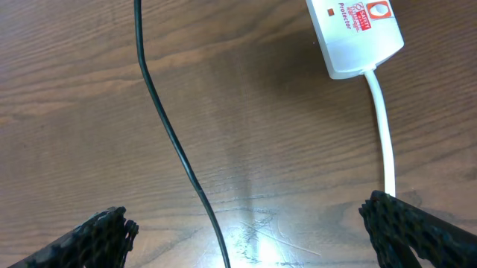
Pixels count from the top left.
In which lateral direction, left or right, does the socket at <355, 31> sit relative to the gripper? right
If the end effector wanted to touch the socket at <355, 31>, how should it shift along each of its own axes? right 4.2 inches, up 2.5 inches, forward 6.4 inches
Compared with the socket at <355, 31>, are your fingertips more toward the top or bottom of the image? bottom
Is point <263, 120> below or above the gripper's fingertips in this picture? above
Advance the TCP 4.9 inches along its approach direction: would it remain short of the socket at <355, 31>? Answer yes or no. yes
